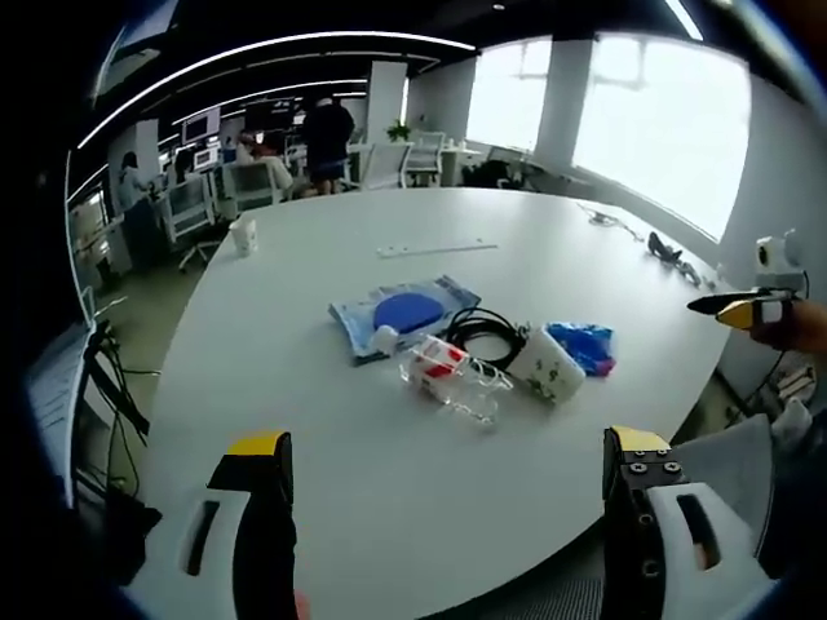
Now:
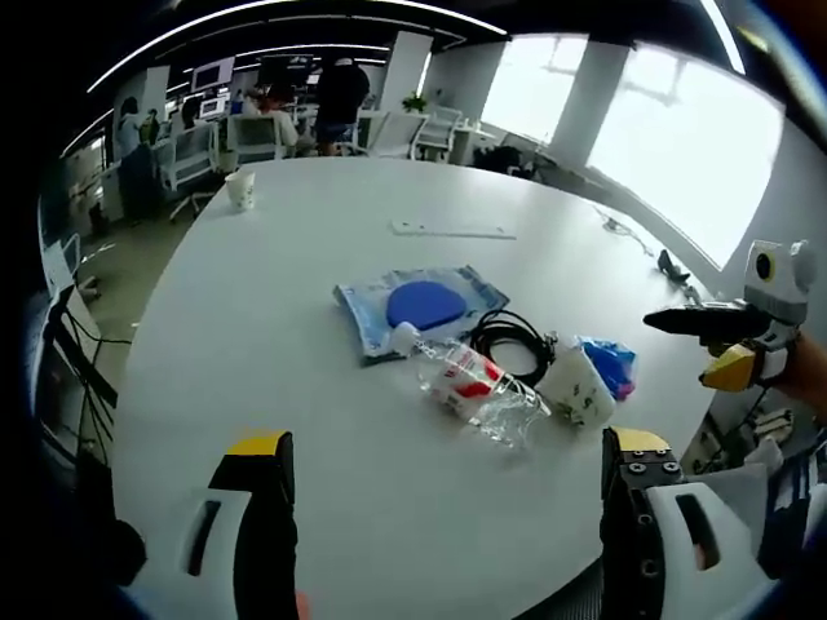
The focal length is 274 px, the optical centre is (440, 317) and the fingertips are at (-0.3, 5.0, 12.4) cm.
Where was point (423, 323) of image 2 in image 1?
[404, 327]
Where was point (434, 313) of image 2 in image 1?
[415, 317]
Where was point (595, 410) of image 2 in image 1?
[561, 382]
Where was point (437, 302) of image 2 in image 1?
[417, 309]
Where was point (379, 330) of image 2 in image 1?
[366, 335]
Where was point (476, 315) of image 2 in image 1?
[451, 315]
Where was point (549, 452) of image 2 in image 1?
[524, 426]
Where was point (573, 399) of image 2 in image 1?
[538, 374]
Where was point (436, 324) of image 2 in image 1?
[417, 327]
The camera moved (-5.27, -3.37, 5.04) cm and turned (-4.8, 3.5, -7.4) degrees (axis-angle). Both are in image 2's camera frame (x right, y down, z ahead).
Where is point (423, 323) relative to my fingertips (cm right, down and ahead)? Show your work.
Same point in image 1: (404, 327)
Lens distortion: small
With the camera's turn undone = (404, 327) rotated by (4.8, -3.5, 7.4) degrees = (387, 298)
Disparity in x = 387 - 423 = -36 px
Pixels from centre = 387 - 440 = -53 px
Depth = (focal length * move right - pixels from centre * move ahead) / disparity = (274 * (-5.27) - (-53) * 5.04) / (-36) = (-1443.98 - (-267.12)) / (-36) = -1176.86 / (-36) = 32.7 cm
Right of the camera = (x - centre x) * depth / focal length = (423 - 440) * 32.7 / 274 = -2.0 cm
Down from the camera = (y - centre y) * depth / focal length = (323 - 317) * 32.7 / 274 = 0.7 cm
Offset = (right, down, depth) - fingertips = (-2.0, 0.7, 32.7) - (-0.3, 5.0, 12.4) = (-1.7, -4.3, 20.3) cm
Between the fingers? no
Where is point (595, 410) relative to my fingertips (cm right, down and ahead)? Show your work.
Same point in image 1: (561, 382)
Lens distortion: too large to triangulate
Depth by eye ≈ 24.8 cm
Right of the camera ≈ 16.6 cm
Down from the camera ≈ 9.9 cm
Offset = (right, down, depth) - fingertips = (16.6, 9.9, 24.8) - (-0.3, 5.0, 12.4) = (16.9, 4.9, 12.4) cm
Between the fingers? no
